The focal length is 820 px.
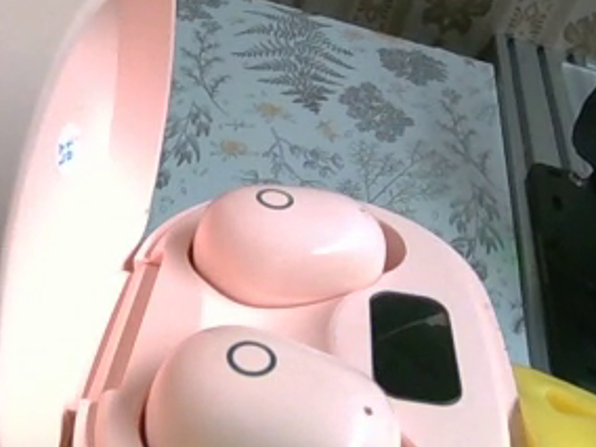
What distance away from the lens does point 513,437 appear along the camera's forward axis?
0.08 meters

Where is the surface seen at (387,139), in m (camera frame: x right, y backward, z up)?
(0.064, -0.591, 0.061)

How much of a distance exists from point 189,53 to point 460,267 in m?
0.54

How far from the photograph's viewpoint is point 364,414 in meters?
0.07

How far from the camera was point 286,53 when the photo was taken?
64.6 cm

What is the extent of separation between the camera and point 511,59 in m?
0.73

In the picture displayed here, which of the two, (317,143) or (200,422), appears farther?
(317,143)

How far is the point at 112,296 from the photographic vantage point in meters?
0.09

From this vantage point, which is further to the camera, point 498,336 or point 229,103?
point 229,103

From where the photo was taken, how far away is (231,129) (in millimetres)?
555

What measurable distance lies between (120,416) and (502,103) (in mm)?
640

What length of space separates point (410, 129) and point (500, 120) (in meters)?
0.09

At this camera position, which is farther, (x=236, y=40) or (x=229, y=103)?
(x=236, y=40)

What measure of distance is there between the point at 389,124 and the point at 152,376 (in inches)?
21.46

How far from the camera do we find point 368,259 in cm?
8.7

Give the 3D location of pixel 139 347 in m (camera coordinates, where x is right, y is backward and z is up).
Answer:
(-0.015, -0.076, -0.011)

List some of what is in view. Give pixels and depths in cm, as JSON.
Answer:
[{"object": "pink charging case", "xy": [445, 414], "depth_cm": 7.3}]

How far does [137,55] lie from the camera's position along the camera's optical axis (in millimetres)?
92
